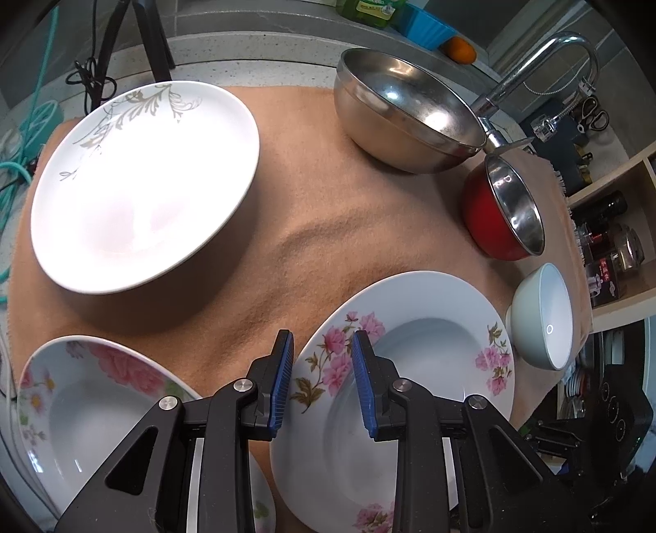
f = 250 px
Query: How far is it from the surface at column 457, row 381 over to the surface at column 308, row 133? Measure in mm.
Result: Somewhere around 234 millimetres.
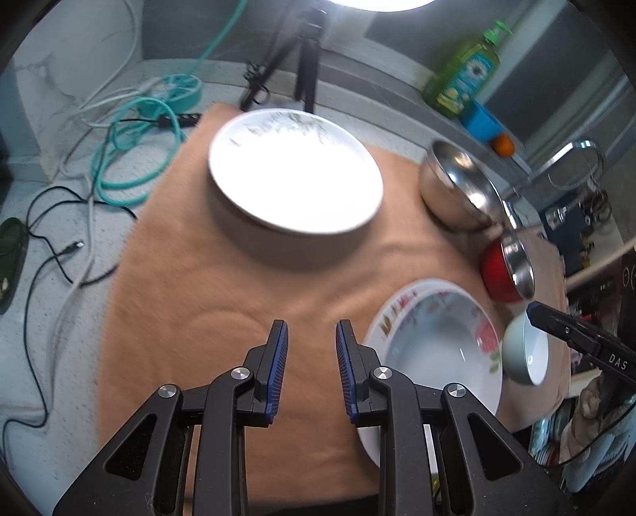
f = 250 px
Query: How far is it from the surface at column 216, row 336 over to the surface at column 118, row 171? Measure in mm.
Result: Somewhere around 248 millimetres.
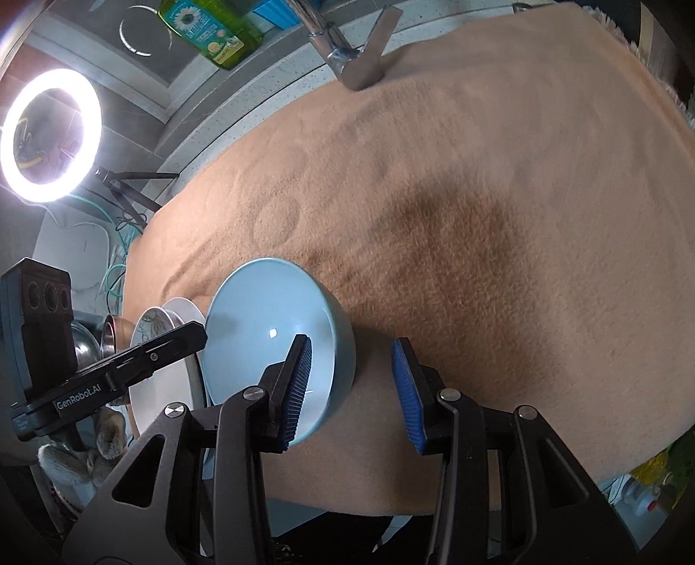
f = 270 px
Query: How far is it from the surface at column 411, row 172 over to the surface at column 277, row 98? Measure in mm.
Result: Somewhere around 328 millimetres.
